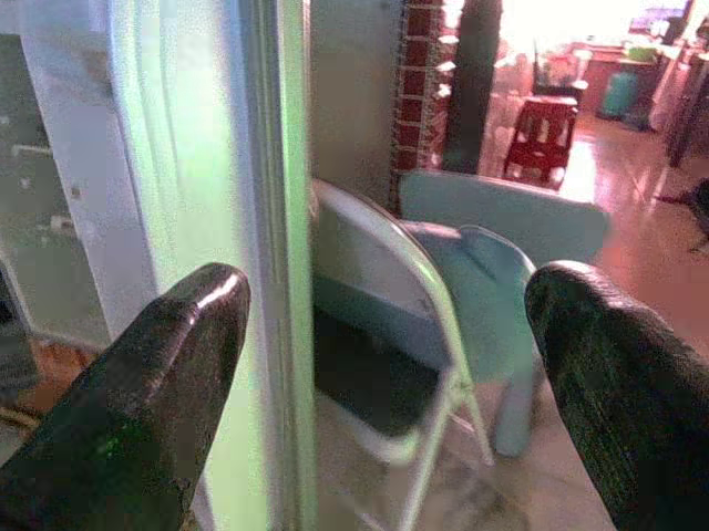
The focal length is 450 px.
[request] If I'm looking through this camera, how far away is pixel x=408, y=21 in mm? A rough figure will do. Reply in plain English.
[reply] 830 millimeters from the camera.
[request] Identify the one closer to the camera: pixel x=456, y=340 or pixel x=265, y=230. Reply in plain English.
[reply] The nearer one is pixel x=265, y=230.
[request] Straight-line distance, pixel x=532, y=303 to pixel x=456, y=340 in mm? A rough figure will do. Reply in plain English.
[reply] It comes to 391 millimeters.
[request] what depth is pixel x=214, y=217 at
[mm] A rough figure will do. Reply in plain English.
[reply] Somewhere near 355 millimeters.
[request] What's the additional depth of pixel x=532, y=303 compared with pixel x=591, y=422 in mm? A rough figure will do. Reply in plain English.
[reply] 24 millimeters more distance.
